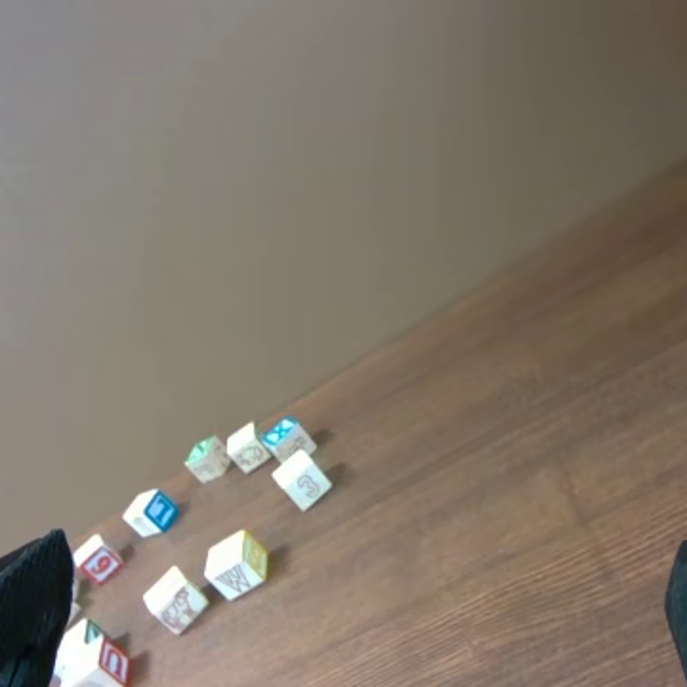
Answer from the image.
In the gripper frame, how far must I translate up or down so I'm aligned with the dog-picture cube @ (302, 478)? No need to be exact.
down 9 in

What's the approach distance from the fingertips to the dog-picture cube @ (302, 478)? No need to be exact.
12 in

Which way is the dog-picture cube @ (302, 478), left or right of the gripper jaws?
left

